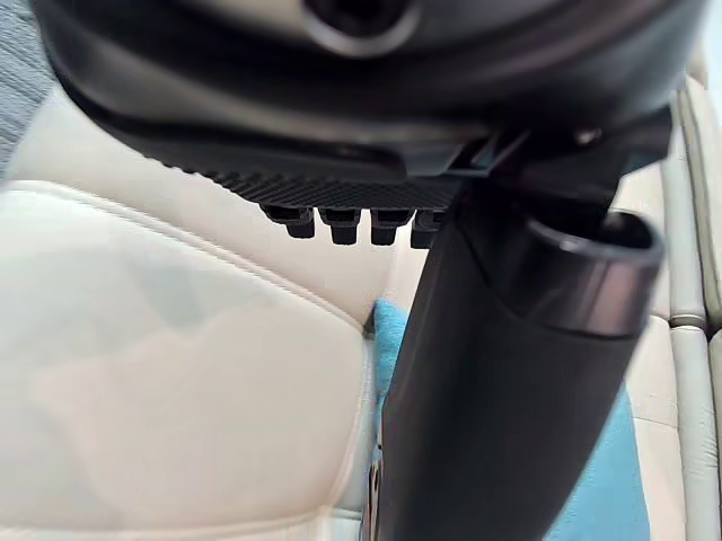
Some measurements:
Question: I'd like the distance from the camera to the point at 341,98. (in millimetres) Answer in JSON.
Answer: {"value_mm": 43}

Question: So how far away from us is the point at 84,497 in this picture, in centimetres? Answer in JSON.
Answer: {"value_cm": 19.4}

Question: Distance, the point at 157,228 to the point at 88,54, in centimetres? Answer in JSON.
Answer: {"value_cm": 24.6}

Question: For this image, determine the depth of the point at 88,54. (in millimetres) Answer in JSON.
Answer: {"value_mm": 40}

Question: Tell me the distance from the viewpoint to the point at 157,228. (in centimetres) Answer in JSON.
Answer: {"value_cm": 25.0}

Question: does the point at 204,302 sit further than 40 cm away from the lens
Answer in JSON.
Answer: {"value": false}

